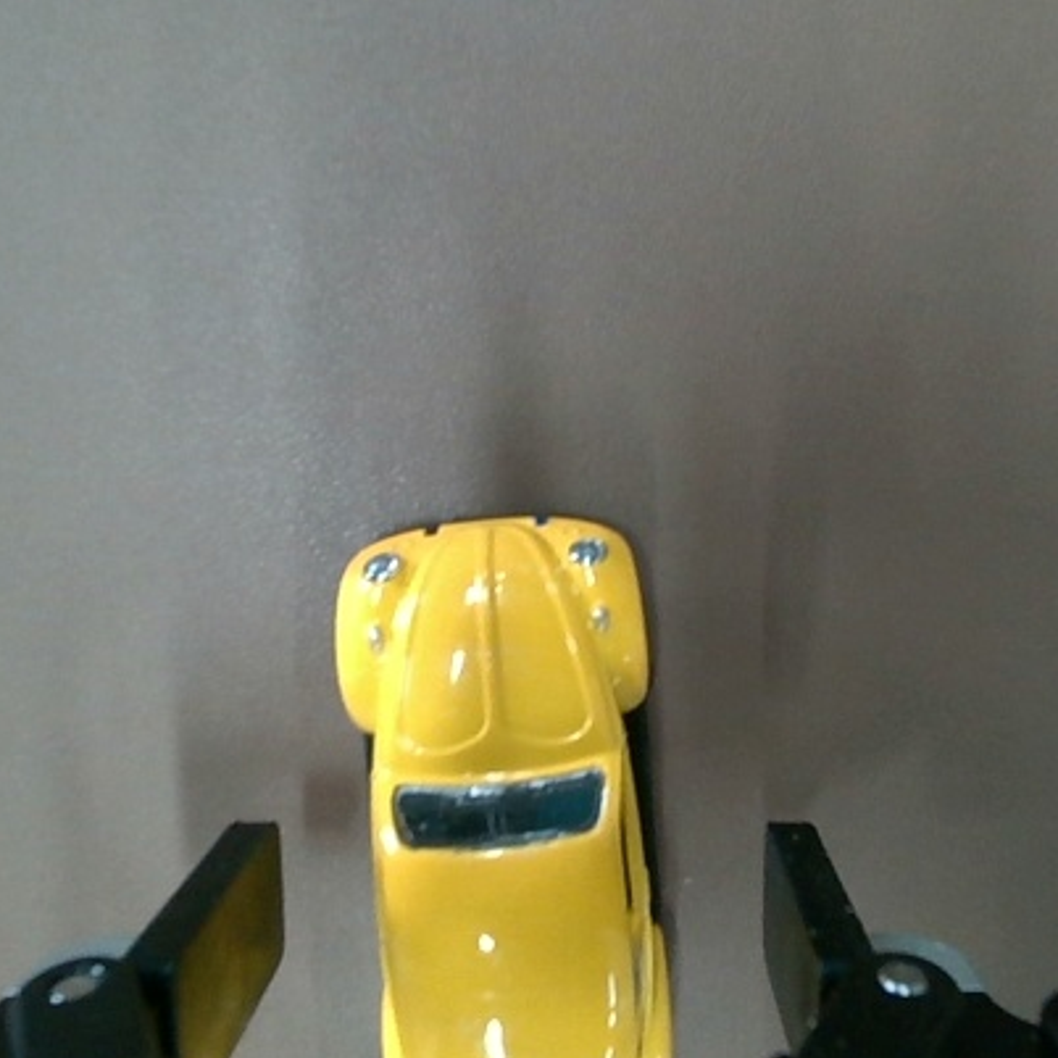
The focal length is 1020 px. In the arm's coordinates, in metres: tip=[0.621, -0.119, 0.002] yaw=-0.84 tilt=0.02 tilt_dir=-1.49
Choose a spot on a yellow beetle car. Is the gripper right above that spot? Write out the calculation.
Yellow beetle car: at (503, 843)
Where the gripper would land: (523, 857)
Error right in the picture ~ -0.002 m
Error up in the picture ~ 0.015 m
Picture right, in the arm's axes = (cos(yaw), sin(yaw)) = (cos(-0.84), sin(-0.84)) = (0.667, -0.745)
Picture up, in the arm's axes = (-sin(yaw), cos(yaw)) = (0.745, 0.667)
Move = error right * picture right + error up * picture up = -0.002 * (0.667, -0.745) + 0.015 * (0.745, 0.667) = (0.010, 0.011) m
Target = tip + move = (0.621, -0.119) + (0.010, 0.011) = (0.631, -0.108) m
Length of the move = sqrt(0.010**2 + 0.011**2) = 0.015 m
Lined up (within 0.02 m)? 0.015 < 0.02, so yes
